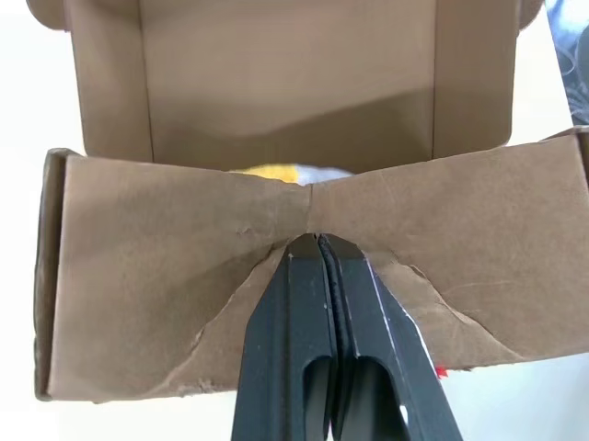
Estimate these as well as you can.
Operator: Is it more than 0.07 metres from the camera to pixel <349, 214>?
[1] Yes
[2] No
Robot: [1]
